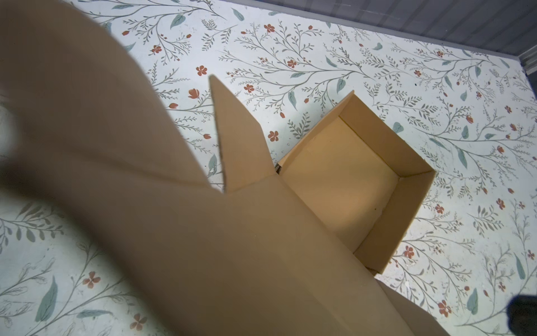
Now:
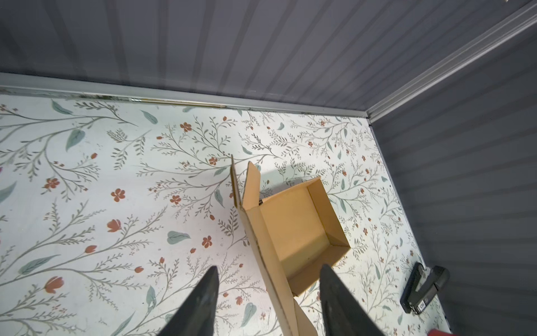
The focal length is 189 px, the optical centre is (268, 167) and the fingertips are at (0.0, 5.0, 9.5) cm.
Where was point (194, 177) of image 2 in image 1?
[269, 74]
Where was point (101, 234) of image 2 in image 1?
[183, 97]
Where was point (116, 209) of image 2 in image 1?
[198, 81]
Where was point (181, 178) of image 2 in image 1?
[257, 71]
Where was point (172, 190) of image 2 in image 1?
[247, 79]
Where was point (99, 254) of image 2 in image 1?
[178, 112]
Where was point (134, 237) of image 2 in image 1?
[208, 108]
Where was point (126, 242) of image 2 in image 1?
[200, 110]
